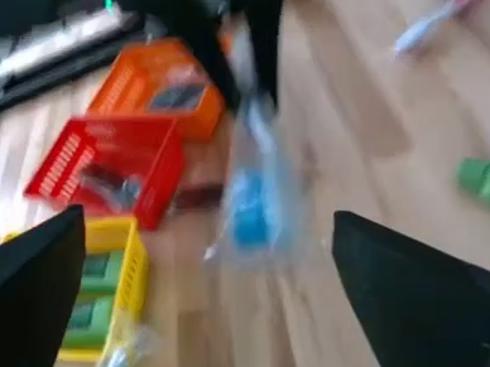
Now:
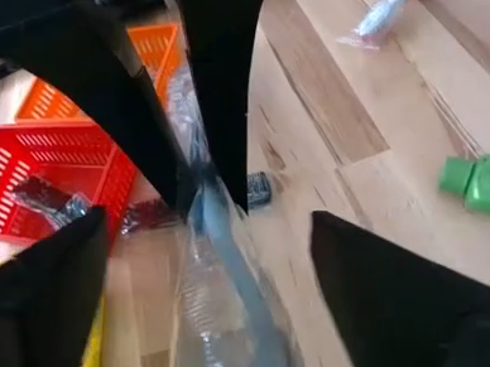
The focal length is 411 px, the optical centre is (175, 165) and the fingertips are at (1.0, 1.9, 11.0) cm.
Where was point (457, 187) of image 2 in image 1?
[471, 183]
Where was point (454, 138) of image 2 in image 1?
[475, 140]
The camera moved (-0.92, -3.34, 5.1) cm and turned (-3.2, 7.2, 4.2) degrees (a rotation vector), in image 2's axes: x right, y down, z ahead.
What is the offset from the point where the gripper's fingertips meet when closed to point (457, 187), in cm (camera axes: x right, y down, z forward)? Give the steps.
Match in image 1: (471, 183)
Lens distortion: small
Without the rotation = (471, 183) rotated by (3.2, -7.2, -4.2) degrees = (399, 141)
Shift in x = 399 - 457 = -58 px
Pixels from centre = 399 - 175 = 224 px
Depth = (focal length × move right - pixels from centre × move ahead) / shift = (411 × (-0.92) - 224 × 5.1) / (-58) = (-378.12 - 1142.4) / (-58) = -1520.52 / (-58) = 26.2 cm
Right of the camera ≈ 18.3 cm
Down from the camera ≈ 1.4 cm
Offset = (right, down, depth) - fingertips = (18.3, 1.4, 26.2) - (1.0, 1.9, 11.0) = (17.3, -0.5, 15.2) cm
Between the fingers? no
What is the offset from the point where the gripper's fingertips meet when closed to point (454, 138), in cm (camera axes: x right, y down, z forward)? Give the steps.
Match in image 1: (475, 140)
Lens distortion: small
Without the rotation = (475, 140) rotated by (3.2, -7.2, -4.2) degrees = (401, 101)
Shift in x = 401 - 454 = -53 px
Pixels from centre = 401 - 175 = 226 px
Depth = (focal length × move right - pixels from centre × move ahead) / shift = (411 × (-0.92) - 226 × 5.1) / (-53) = (-378.12 - 1152.6) / (-53) = -1530.72 / (-53) = 28.9 cm
Right of the camera ≈ 19.9 cm
Down from the camera ≈ -2.0 cm
Offset = (right, down, depth) - fingertips = (19.9, -2.0, 28.9) - (1.0, 1.9, 11.0) = (18.9, -3.9, 17.9) cm
Between the fingers? no
